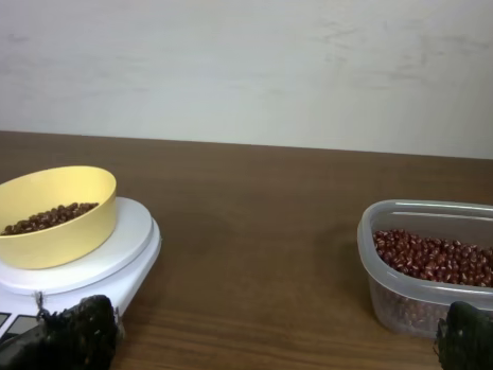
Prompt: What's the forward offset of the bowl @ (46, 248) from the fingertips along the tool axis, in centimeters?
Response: 15.7 centimeters.

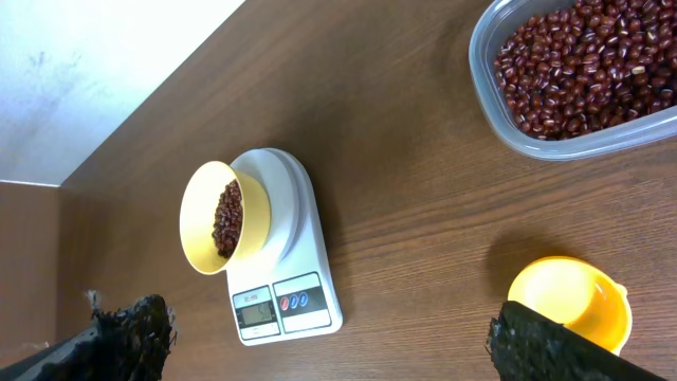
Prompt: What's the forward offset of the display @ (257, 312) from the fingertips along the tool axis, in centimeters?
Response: 22.9 centimeters.

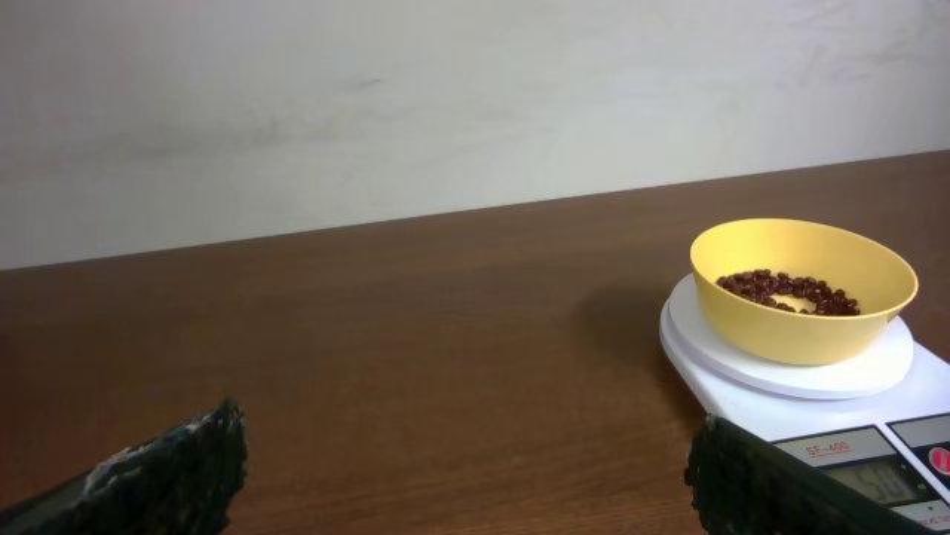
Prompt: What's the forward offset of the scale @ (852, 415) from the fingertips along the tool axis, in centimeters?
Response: 13.5 centimeters.

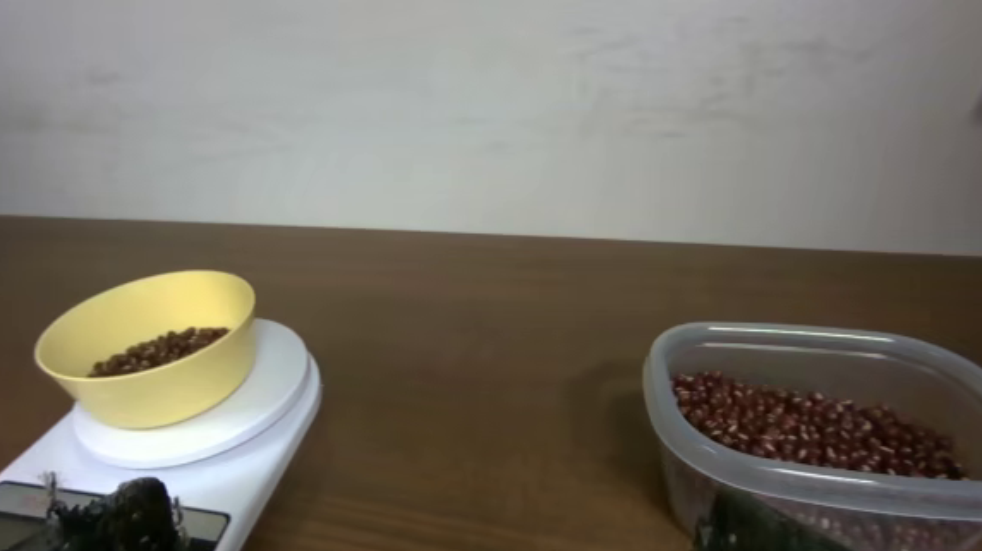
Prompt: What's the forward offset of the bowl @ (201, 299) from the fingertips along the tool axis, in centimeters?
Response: 27.4 centimeters.

